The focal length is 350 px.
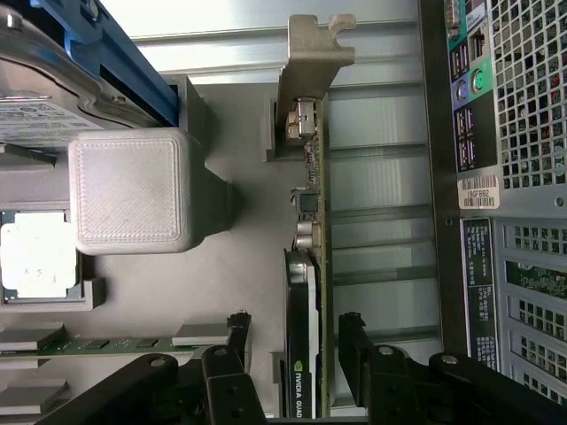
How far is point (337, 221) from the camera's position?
0.225 metres

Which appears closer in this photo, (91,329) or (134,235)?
(134,235)

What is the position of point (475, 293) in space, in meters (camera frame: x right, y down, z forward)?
(0.116, 0.046, 0.209)

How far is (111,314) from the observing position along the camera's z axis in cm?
21.7

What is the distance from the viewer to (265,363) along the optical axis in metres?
0.222

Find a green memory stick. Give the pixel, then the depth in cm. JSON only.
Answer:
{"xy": [89, 342], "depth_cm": 20.8}

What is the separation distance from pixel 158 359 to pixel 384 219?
166 millimetres

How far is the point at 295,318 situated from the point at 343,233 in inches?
3.68

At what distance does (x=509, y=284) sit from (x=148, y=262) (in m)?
0.216

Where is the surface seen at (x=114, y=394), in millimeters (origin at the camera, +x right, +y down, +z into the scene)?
(-40, 42, 81)

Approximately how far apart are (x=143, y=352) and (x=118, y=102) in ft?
0.441

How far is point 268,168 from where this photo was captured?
0.219 metres

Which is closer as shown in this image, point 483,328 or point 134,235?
point 134,235

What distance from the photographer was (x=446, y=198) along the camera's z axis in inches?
8.19

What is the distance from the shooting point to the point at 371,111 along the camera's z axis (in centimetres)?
22.3

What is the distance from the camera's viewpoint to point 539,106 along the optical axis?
0.142 m

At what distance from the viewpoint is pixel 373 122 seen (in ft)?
0.732

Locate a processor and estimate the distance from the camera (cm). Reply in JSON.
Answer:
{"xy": [35, 257], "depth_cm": 20.0}

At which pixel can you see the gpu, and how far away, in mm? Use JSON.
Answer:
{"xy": [306, 266], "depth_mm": 147}

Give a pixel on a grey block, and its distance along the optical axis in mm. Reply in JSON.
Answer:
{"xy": [134, 189], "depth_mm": 77}

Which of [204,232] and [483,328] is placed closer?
[204,232]

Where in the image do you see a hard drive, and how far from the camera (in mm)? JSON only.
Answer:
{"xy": [44, 116], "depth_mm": 133}
